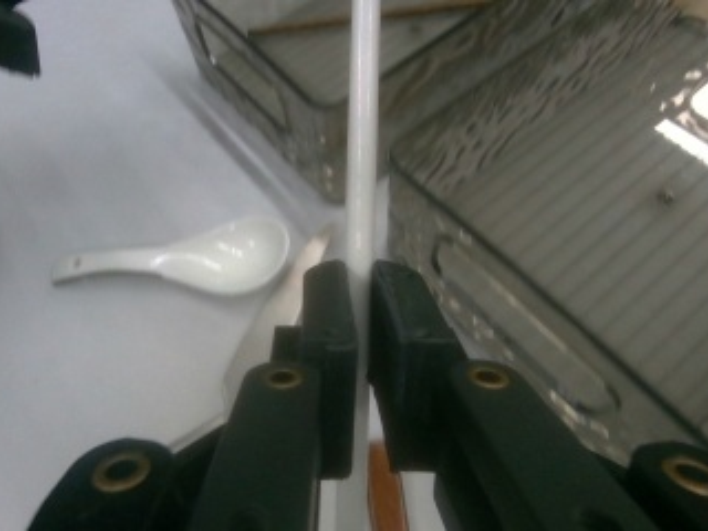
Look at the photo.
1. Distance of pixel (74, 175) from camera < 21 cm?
No
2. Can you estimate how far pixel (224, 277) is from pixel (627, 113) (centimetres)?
24.5 cm
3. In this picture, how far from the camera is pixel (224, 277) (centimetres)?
23.8 cm
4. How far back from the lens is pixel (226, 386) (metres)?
0.219 m
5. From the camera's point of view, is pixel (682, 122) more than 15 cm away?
Yes
